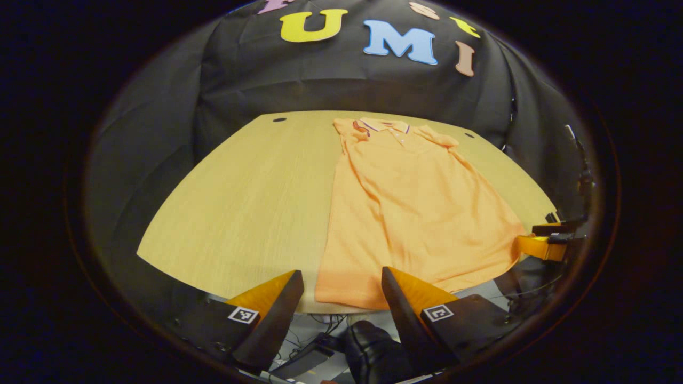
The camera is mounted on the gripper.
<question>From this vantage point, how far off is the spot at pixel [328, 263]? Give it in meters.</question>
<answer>0.175 m</answer>
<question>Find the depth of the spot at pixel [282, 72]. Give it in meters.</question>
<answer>0.568 m</answer>
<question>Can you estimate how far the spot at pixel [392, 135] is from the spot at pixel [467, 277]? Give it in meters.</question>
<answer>0.456 m</answer>
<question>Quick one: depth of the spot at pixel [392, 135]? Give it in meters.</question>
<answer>0.469 m</answer>
